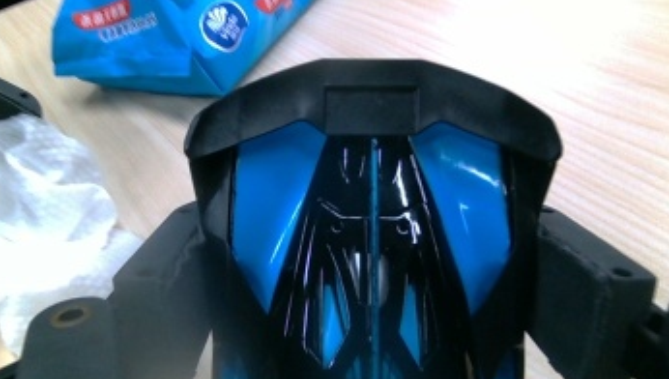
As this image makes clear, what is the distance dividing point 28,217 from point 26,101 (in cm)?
5.1

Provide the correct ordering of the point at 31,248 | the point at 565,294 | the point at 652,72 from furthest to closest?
1. the point at 652,72
2. the point at 31,248
3. the point at 565,294

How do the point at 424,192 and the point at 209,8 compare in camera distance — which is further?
the point at 209,8

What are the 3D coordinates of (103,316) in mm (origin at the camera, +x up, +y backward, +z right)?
(-18, -59, -33)

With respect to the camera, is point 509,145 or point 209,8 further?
point 209,8

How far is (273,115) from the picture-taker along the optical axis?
0.246 feet

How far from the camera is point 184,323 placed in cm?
7.0

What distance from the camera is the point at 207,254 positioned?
7.6 centimetres

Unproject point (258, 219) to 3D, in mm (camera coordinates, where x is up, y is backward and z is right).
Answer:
(-5, -75, -14)

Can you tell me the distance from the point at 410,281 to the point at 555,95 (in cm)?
20.9

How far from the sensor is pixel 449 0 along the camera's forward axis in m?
0.322

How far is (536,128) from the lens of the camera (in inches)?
2.96

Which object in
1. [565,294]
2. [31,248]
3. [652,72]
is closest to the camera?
[565,294]

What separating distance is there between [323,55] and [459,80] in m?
0.230

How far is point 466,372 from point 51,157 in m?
0.188

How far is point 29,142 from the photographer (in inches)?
7.06

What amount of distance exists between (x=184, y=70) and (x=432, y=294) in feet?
0.674

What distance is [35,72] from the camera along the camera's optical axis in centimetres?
32.4

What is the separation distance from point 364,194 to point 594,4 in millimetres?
309

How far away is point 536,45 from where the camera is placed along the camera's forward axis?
0.273 meters

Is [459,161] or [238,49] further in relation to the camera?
[238,49]

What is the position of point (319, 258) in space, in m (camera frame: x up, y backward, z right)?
(-0.013, -0.077, -0.003)

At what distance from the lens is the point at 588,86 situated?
243 mm
